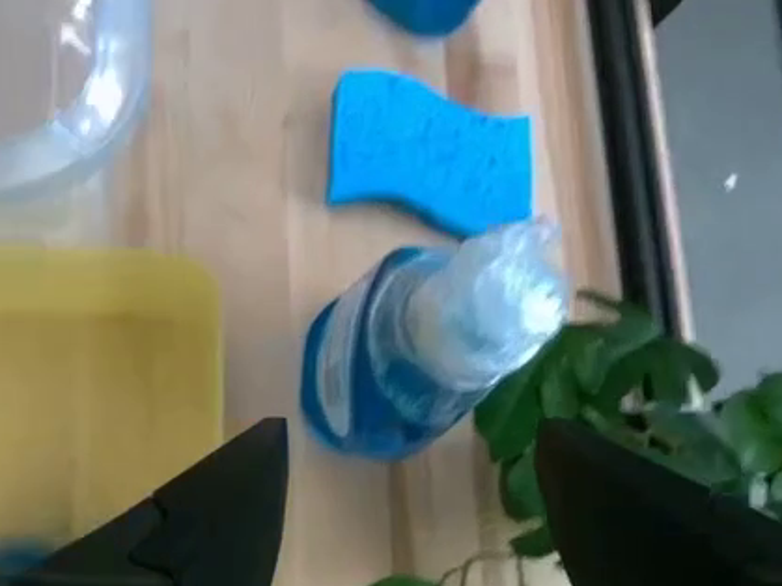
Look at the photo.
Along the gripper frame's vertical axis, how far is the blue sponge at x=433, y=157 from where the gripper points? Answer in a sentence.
The up/down move of the end effector in its own frame that lines it up with the blue sponge at x=433, y=157 is 1.3 in up.
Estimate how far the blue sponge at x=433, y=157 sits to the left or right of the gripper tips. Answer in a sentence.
The lateral offset of the blue sponge at x=433, y=157 from the gripper fingertips is 0.9 in to the right.
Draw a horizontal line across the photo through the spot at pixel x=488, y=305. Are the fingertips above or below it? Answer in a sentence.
The fingertips appear below the spot at pixel x=488, y=305 in the photo.
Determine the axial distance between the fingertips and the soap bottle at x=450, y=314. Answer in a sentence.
Counting only the direction the gripper points, the soap bottle at x=450, y=314 is ahead of the jaw tips by 1.4 in.
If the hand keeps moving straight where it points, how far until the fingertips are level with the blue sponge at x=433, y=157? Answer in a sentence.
The approach-axis offset between the TCP and the blue sponge at x=433, y=157 is 8.4 in.
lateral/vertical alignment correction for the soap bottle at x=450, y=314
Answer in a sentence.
Pointing the fingers straight at the soap bottle at x=450, y=314 calls for a shift of 0.3 in to the right and 0.5 in up.
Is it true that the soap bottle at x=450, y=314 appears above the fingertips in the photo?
Yes.
